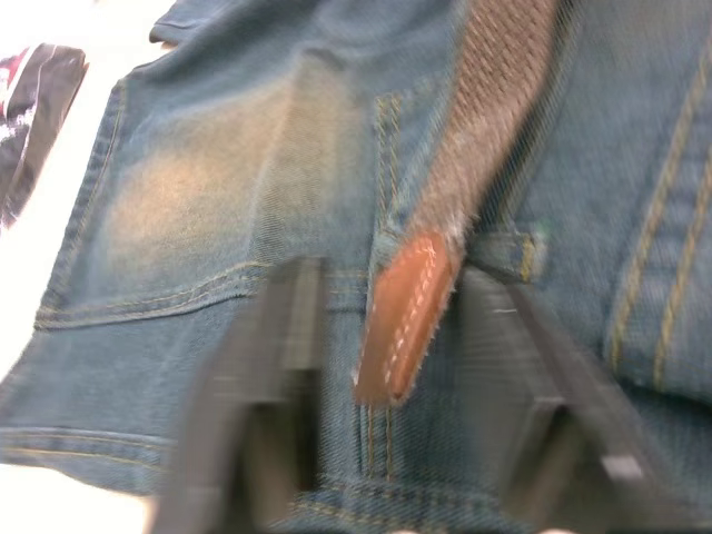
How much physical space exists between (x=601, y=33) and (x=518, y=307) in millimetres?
89

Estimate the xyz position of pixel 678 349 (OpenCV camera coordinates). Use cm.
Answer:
(5.7, 1.5, 7.6)

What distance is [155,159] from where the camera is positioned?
25.1cm

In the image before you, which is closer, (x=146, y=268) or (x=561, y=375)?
(x=561, y=375)

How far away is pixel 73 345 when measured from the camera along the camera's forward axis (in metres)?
0.194

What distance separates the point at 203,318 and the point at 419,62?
0.121m

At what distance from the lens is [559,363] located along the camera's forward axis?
0.063 metres

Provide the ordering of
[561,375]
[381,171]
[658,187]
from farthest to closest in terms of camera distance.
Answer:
[381,171] > [658,187] > [561,375]

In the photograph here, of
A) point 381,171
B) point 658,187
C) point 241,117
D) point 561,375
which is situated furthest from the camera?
point 241,117

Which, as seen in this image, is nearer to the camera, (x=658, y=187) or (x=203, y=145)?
(x=658, y=187)

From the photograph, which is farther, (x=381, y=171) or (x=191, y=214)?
(x=191, y=214)

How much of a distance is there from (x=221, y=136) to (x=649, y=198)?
0.190 m

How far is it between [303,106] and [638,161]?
13.7 centimetres

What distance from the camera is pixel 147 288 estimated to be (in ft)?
0.640

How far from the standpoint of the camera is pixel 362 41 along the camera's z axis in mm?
185

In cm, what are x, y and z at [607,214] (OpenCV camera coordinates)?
(5.5, -1.1, 9.5)

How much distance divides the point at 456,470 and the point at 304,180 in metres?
0.110

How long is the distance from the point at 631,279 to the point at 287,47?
0.172m

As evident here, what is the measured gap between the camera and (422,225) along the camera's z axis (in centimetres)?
9.3

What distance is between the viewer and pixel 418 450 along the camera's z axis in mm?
97

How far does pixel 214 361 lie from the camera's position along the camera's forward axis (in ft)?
0.219

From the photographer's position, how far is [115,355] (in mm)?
178

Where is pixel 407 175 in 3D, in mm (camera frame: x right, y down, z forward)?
(14, -25, 118)
